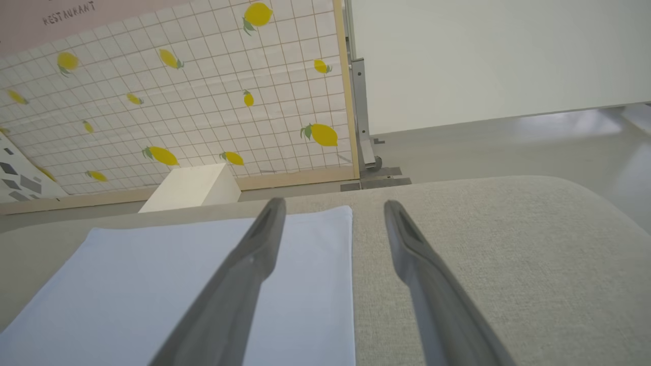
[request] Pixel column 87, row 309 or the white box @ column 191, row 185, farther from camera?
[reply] white box @ column 191, row 185
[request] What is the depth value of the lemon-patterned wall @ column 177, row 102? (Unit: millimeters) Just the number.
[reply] 772
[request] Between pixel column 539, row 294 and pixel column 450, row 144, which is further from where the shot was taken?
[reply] pixel column 450, row 144
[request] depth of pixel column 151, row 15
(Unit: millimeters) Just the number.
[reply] 622
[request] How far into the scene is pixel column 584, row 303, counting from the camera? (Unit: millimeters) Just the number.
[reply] 208
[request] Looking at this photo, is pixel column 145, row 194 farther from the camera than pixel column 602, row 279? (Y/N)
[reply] Y
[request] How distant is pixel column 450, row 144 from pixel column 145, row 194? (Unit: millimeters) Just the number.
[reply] 1293
